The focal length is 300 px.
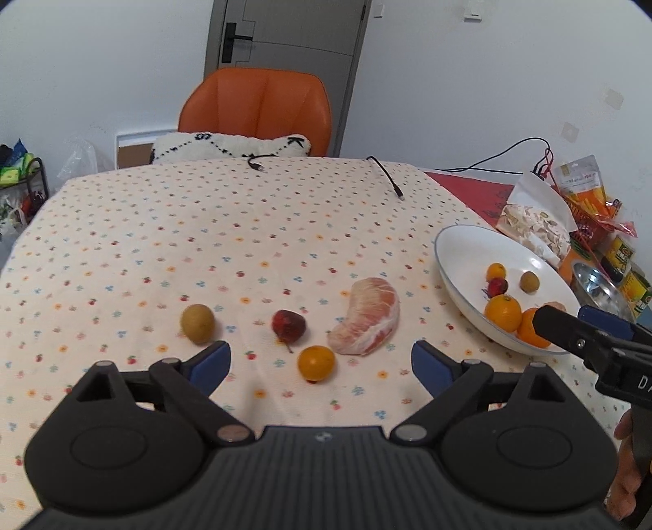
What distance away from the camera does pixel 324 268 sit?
0.300m

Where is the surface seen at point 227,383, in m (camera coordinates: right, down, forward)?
(-0.063, 0.074, 0.185)

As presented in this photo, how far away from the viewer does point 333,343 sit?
0.219 m

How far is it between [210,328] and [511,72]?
3.797 ft

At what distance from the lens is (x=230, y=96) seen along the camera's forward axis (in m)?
0.808

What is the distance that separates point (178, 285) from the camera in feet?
0.804

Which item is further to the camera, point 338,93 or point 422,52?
point 338,93

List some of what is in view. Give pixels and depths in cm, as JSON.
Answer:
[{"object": "tabletop", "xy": [204, 228], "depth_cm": 31.8}]

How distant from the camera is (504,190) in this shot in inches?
28.46

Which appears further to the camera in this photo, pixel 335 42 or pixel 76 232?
pixel 335 42

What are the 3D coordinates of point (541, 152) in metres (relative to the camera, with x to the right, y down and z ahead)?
(0.692, -0.382, 0.722)

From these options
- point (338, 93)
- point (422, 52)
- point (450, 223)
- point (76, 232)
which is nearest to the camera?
point (76, 232)

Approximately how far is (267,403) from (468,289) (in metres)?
0.238

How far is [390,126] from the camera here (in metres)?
1.395

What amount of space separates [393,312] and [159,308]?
19.1 centimetres

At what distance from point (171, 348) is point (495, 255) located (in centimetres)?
37.7

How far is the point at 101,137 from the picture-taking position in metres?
1.207

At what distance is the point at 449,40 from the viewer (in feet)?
2.989
